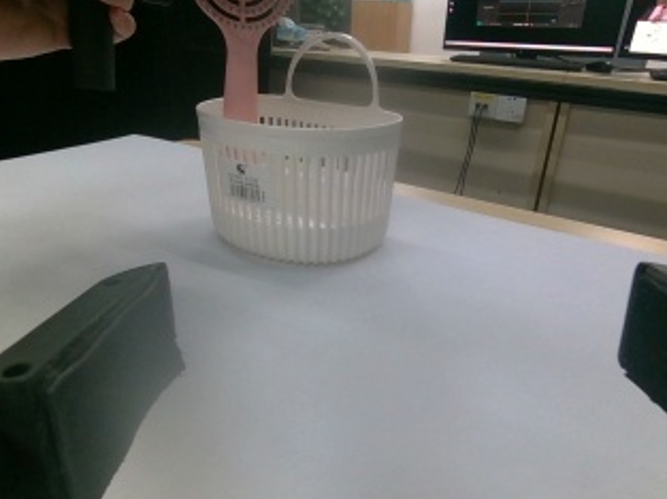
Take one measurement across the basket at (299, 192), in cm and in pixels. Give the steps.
Actual span ≈ 14.4 cm
Edges: (204, 165), (398, 138)
Span in the image = √((398 - 204)² + (165 - 138)²) = 196 px
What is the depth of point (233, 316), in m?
0.279
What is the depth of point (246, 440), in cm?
19.7
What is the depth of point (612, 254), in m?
0.378
